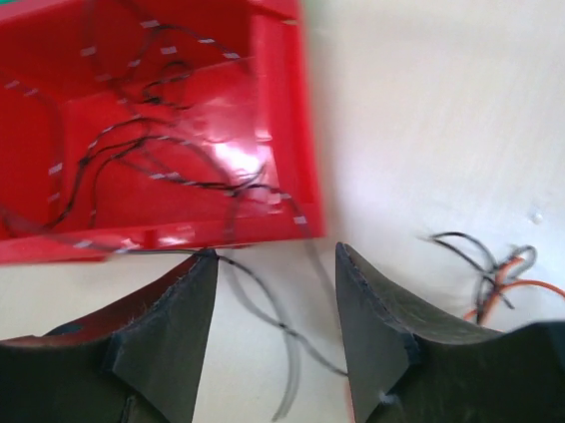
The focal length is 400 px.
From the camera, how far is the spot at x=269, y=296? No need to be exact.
8 inches
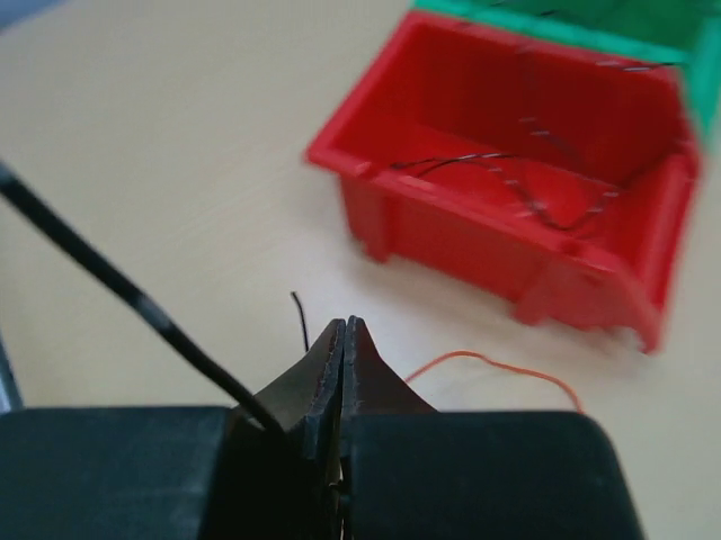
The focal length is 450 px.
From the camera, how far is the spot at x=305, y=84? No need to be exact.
13 inches
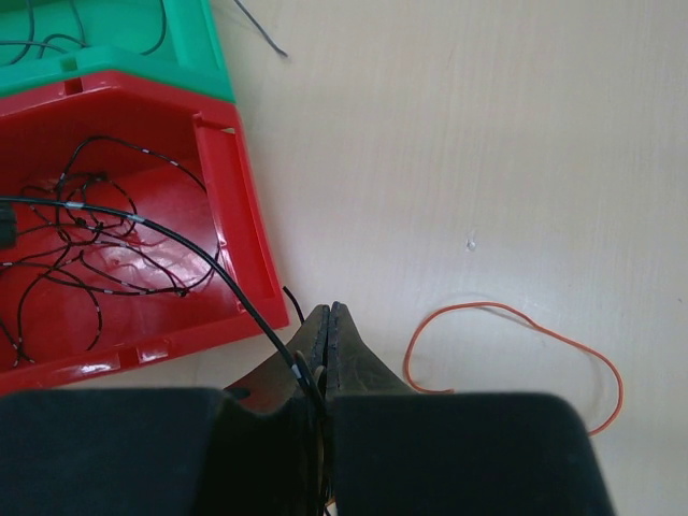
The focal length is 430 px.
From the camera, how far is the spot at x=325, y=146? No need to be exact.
10 inches
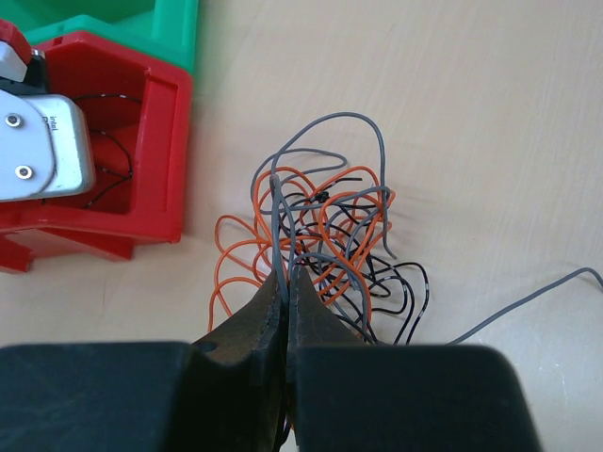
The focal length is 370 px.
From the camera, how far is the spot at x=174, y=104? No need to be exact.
9 inches
